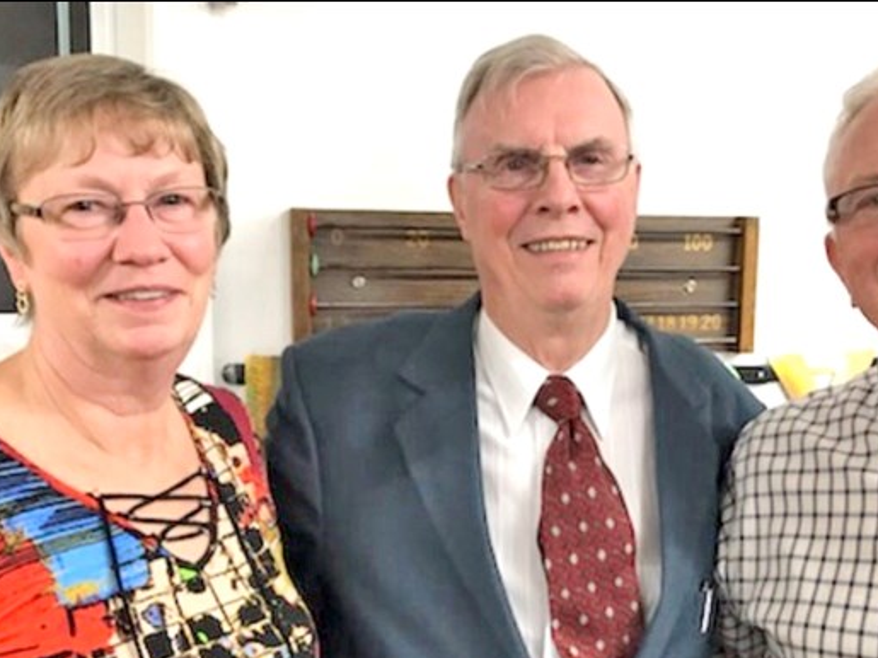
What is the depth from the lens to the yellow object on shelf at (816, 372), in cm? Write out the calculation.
Edges: (780, 388), (876, 351)
Real size across the view ≈ 19.1 cm
Size in pixels = √((876 − 780)² + (388 − 351)²) = 103 px
Focal length ≈ 1020 px
Depth = focal length × real size ÷ size in pixels = 1020 × 19.1 ÷ 103 = 189.1 cm
